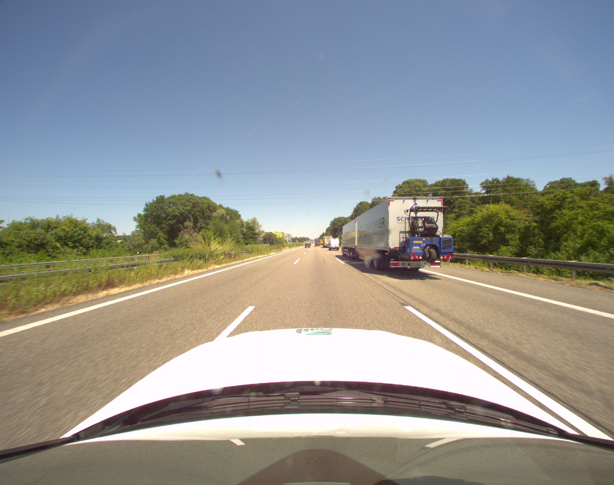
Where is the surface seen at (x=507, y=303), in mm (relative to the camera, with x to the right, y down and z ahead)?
(4847, 1516, 5670)

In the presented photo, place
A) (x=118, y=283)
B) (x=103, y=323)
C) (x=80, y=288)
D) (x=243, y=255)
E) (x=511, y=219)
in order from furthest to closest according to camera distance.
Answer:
(x=243, y=255) → (x=511, y=219) → (x=118, y=283) → (x=80, y=288) → (x=103, y=323)

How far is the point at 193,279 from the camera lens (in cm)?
1029

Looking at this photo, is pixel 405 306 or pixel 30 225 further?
pixel 30 225

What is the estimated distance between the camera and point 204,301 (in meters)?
6.28

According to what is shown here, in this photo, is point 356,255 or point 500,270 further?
point 356,255

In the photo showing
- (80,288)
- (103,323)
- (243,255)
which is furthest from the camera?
(243,255)

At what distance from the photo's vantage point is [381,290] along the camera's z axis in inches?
291

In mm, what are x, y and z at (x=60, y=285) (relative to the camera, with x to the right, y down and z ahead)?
(-6904, 1200, 6316)

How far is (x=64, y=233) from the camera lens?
2754 centimetres

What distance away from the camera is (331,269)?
44.3ft

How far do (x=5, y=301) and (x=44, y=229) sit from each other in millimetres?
31350

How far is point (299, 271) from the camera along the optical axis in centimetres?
1286

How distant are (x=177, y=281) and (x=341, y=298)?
23.5 ft

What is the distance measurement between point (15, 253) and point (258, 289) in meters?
31.4

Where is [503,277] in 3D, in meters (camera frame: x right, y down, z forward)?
(8.19, 1.53, 9.78)

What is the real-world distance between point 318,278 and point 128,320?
21.8ft

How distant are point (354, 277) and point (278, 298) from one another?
15.4 feet

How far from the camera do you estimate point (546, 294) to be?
6.66m

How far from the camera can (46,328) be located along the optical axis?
4.30 m

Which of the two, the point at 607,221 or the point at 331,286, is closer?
the point at 331,286

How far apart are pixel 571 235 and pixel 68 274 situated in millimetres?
21730

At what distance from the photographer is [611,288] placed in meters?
7.14
